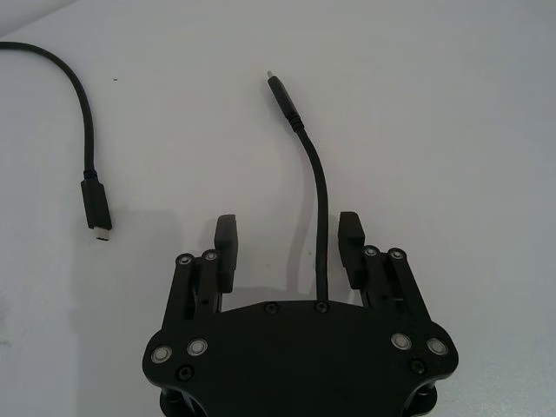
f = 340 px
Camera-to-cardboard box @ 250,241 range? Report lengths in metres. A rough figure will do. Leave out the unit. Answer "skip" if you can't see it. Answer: skip
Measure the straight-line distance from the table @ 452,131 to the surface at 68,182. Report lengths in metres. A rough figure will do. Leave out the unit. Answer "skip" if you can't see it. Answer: 0.22
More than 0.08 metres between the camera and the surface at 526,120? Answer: yes
